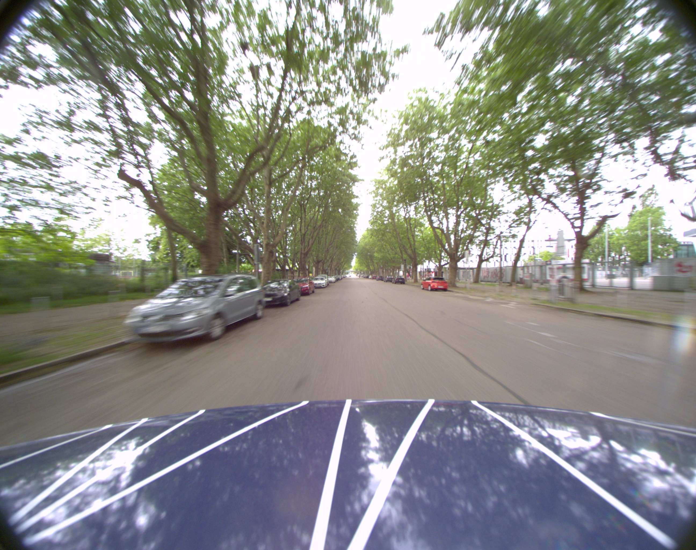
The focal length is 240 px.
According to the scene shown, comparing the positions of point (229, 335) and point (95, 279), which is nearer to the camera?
point (229, 335)

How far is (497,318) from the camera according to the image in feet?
30.6

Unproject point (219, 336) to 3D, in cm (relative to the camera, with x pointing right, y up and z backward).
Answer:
(-334, -150, -626)

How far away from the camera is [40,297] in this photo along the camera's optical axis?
11.9 m

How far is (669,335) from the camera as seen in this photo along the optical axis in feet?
23.1

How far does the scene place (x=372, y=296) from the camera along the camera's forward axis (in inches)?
728

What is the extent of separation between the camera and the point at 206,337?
18.8ft

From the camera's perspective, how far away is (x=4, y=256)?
19080 millimetres

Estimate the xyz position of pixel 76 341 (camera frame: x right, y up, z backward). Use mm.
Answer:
(-6908, -1607, -6182)

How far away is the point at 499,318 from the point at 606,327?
306 centimetres

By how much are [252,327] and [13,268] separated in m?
12.0

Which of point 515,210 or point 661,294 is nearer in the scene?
point 661,294

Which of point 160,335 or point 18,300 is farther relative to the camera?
point 18,300

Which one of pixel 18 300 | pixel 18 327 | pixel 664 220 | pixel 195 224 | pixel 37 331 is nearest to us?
pixel 37 331

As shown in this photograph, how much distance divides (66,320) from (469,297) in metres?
20.9

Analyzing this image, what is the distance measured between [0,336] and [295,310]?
8573 millimetres

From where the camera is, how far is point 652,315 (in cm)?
989

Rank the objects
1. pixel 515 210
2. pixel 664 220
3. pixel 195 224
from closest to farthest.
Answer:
pixel 195 224, pixel 515 210, pixel 664 220

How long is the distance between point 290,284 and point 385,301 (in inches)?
230

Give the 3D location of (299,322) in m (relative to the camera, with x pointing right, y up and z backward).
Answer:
(-1.78, -1.61, -8.76)

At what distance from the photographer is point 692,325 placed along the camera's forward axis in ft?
26.4

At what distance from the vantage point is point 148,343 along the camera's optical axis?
5.34 meters

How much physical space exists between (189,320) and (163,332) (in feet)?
1.70
